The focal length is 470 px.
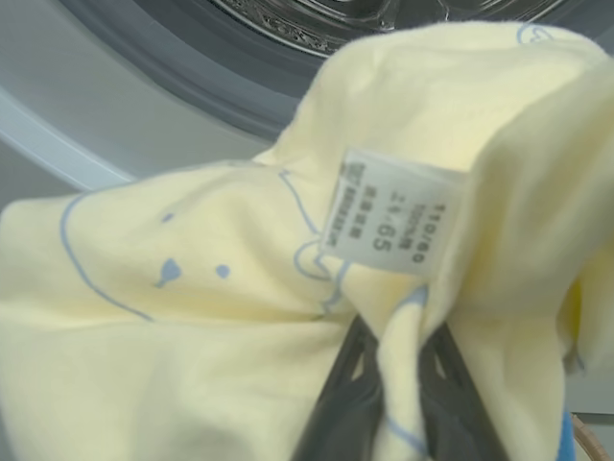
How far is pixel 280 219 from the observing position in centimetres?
10.8

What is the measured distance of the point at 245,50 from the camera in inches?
10.28

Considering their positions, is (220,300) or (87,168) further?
(87,168)

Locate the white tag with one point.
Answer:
(390, 214)

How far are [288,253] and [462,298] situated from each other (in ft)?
0.124

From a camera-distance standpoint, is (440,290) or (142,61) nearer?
(440,290)

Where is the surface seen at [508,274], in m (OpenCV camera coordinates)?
(0.035, 0.008, 0.077)

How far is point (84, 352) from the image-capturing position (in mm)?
114

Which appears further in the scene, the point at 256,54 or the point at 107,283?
the point at 256,54

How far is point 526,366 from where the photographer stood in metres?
0.089

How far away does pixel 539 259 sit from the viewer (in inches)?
2.85

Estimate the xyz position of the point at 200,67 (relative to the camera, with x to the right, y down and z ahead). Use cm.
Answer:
(-4.9, -7.7, 24.0)

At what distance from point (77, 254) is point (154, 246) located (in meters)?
0.020

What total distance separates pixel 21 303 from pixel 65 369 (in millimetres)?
22

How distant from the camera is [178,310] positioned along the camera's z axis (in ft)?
0.367

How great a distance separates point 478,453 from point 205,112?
23.1 cm

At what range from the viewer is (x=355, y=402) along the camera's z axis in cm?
7.2

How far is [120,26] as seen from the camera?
0.230 m
